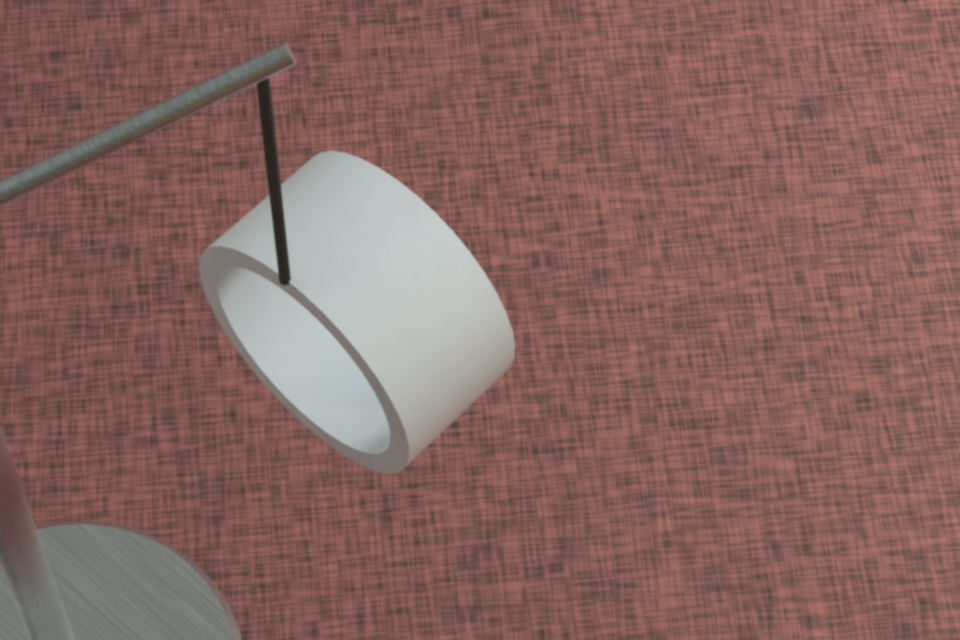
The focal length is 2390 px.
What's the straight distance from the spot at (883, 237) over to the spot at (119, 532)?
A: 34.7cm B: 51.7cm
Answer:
A
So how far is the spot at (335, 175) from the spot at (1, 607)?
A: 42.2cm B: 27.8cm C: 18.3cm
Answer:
B
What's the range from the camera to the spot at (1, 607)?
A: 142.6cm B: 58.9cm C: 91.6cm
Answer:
C
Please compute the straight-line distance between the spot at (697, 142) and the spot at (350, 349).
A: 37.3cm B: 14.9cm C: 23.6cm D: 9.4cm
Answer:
A
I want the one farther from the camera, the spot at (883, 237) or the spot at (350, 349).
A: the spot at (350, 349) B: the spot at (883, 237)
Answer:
B
